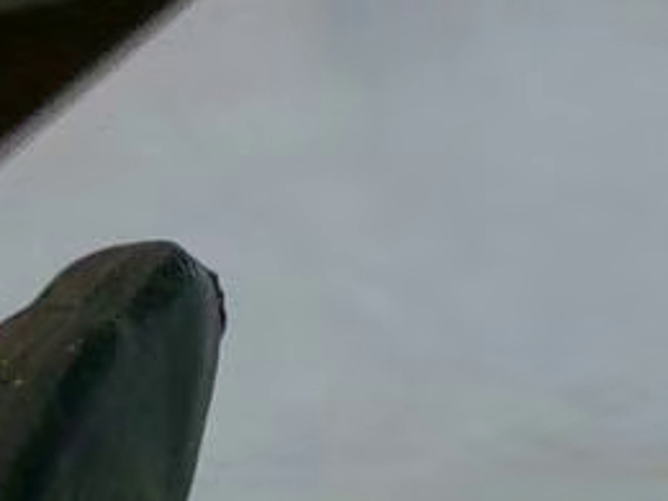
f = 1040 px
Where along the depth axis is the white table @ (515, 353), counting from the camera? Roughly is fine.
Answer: Close to 7 in.
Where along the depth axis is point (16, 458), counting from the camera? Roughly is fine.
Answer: Close to 3 in.
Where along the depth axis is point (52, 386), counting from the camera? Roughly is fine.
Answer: Close to 3 in.
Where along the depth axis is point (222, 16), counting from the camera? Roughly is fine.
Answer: Close to 16 in.
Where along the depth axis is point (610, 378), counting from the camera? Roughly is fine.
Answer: Close to 6 in.
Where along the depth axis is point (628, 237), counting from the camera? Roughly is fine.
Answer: Close to 7 in.
